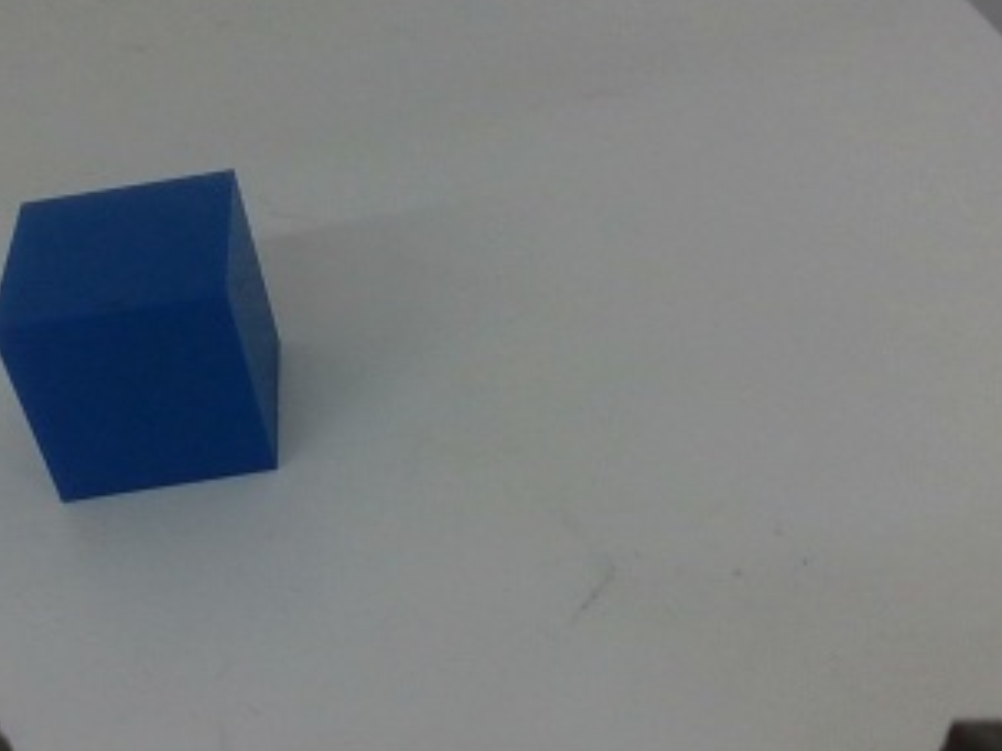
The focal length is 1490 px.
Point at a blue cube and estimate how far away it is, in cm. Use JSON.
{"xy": [133, 335], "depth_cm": 31.6}
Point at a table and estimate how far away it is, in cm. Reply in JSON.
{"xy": [729, 322], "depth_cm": 36.1}
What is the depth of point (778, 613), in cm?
28.7
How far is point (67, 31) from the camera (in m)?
0.561
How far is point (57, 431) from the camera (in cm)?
33.3
